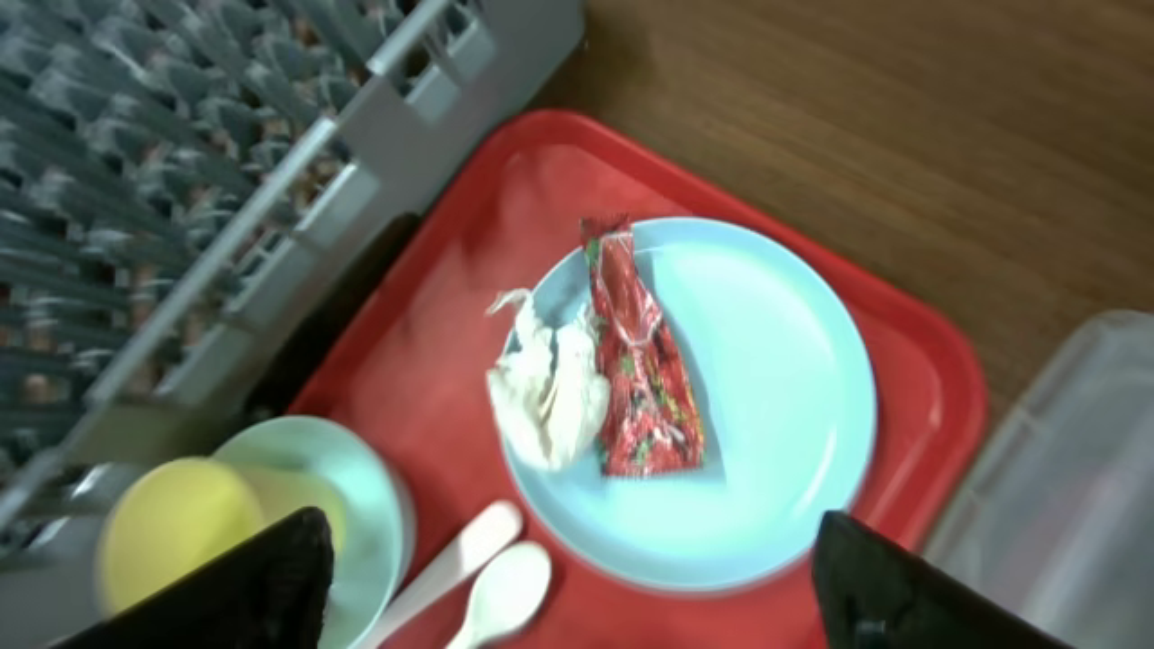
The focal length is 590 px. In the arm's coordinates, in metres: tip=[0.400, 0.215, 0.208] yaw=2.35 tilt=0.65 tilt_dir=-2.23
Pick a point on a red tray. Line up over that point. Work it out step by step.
Red tray: at (554, 170)
Going straight down, the gripper lands at: (615, 478)
Error right in the picture ≈ -0.035 m
Error up in the picture ≈ 0.175 m
Picture right, in the arm's axes = (cos(yaw), sin(yaw)) = (cos(2.35), sin(2.35)) = (-0.703, 0.711)
Picture up, in the arm's axes = (-sin(yaw), cos(yaw)) = (-0.711, -0.703)
Move = error right × picture right + error up × picture up = -0.035 × (-0.703, 0.711) + 0.175 × (-0.711, -0.703) = (-0.100, -0.148) m
New position = tip + move = (0.400, 0.215) + (-0.100, -0.148) = (0.300, 0.067) m
Distance to move = √((-0.100)² + (-0.148)²) = 0.179 m
Lined up to begin with (within 0.02 m)? 0.179 ≥ 0.02, so no
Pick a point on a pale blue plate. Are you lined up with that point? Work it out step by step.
Pale blue plate: at (698, 530)
Going straight down, the gripper lands at: (615, 478)
Error right in the picture ≈ 0.040 m
Error up in the picture ≈ -0.024 m
Picture right, in the arm's axes = (cos(yaw), sin(yaw)) = (cos(2.35), sin(2.35)) = (-0.703, 0.711)
Picture up, in the arm's axes = (-sin(yaw), cos(yaw)) = (-0.711, -0.703)
Move = error right × picture right + error up × picture up = 0.040 × (-0.703, 0.711) + (-0.024) × (-0.711, -0.703) = (-0.011, 0.045) m
New position = tip + move = (0.400, 0.215) + (-0.011, 0.045) = (0.389, 0.260) m
Distance to move = √((-0.011)² + 0.045²) = 0.046 m
Lined up (within 0.02 m)? 0.046 ≥ 0.02, so no
